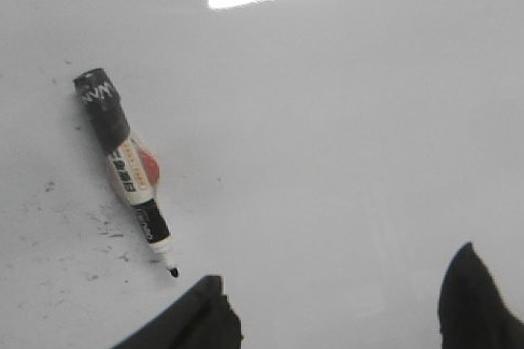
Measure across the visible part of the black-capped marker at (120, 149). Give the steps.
True size ≈ 13.0 cm
Edges: (90, 71), (167, 270)
Apparent size = √((167 - 90)² + (270 - 71)²) = 213 px
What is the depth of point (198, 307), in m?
0.102
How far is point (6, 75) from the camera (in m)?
0.303
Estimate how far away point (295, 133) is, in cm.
36.1
